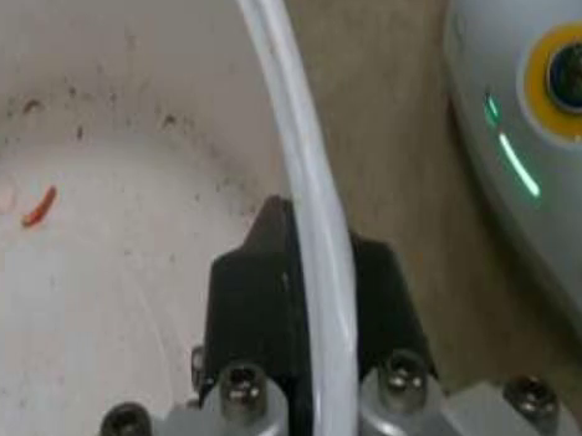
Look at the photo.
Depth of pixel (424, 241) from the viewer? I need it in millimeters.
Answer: 769 millimeters
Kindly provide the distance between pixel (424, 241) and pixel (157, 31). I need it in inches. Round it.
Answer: 25 inches
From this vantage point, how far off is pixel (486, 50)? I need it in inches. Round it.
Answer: 23 inches
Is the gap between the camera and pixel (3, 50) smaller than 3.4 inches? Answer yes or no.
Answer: no
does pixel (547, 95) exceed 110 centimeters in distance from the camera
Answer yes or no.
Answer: no
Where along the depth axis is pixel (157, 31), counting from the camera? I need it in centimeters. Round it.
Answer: 18 centimeters
